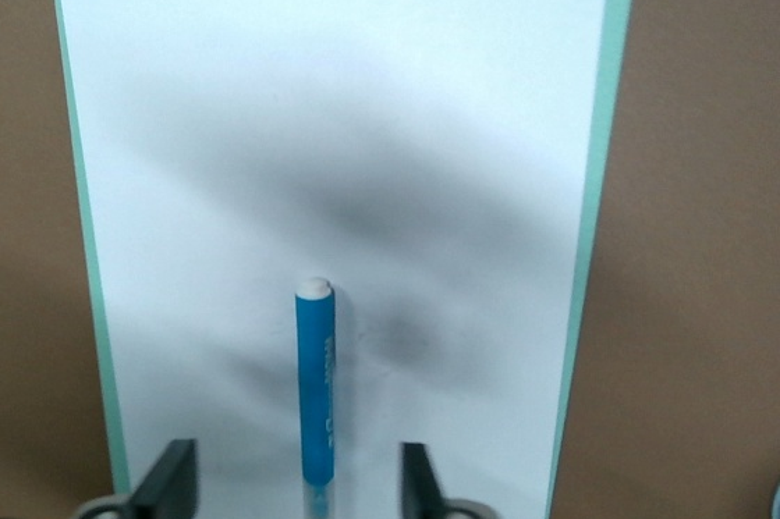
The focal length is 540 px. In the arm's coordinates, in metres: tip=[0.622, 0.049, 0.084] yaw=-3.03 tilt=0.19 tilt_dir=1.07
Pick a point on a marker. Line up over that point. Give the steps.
Marker: at (316, 383)
Going straight down, the gripper lands at: (329, 366)
Error right in the image ≈ -0.006 m
Error up in the image ≈ -0.007 m
Image right, in the arm's axes = (cos(yaw), sin(yaw)) = (cos(-3.03), sin(-3.03)) = (-0.994, -0.111)
Image up, in the arm's axes = (-sin(yaw), cos(yaw)) = (0.111, -0.994)
Move = error right × image right + error up × image up = -0.006 × (-0.994, -0.111) + (-0.007) × (0.111, -0.994) = (0.005, 0.008) m
New position = tip + move = (0.622, 0.049) + (0.005, 0.008) = (0.627, 0.057) m
Length of the move = √(0.005² + 0.008²) = 0.009 m
Lined up before moving (within 0.02 m)? 0.009 < 0.02, so yes
